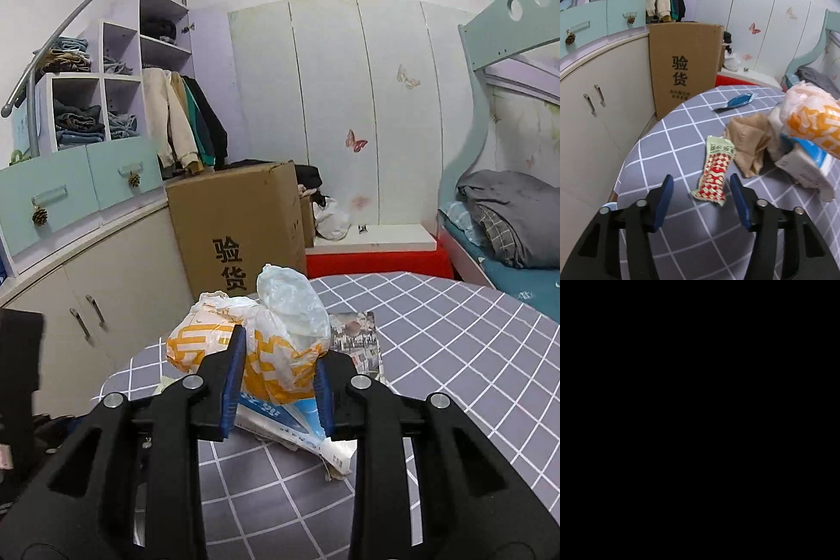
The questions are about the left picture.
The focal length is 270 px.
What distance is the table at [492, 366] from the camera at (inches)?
It's about 7.2 inches away.
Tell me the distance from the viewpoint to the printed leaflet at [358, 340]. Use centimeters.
20.2 centimeters or so.
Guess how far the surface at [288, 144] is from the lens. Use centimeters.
137.2 centimeters.
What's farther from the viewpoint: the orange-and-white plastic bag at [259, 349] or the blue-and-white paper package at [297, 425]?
The blue-and-white paper package is deeper.
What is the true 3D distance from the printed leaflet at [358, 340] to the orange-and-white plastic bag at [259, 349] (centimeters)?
I get 11.7 centimeters.
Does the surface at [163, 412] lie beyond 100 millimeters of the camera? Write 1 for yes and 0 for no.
0
